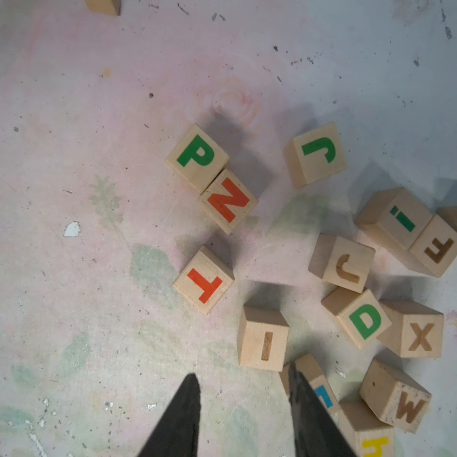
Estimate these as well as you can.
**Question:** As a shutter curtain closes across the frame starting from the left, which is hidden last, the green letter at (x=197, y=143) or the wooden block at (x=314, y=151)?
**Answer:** The wooden block

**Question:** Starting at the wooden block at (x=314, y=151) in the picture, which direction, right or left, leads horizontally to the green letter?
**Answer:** Left

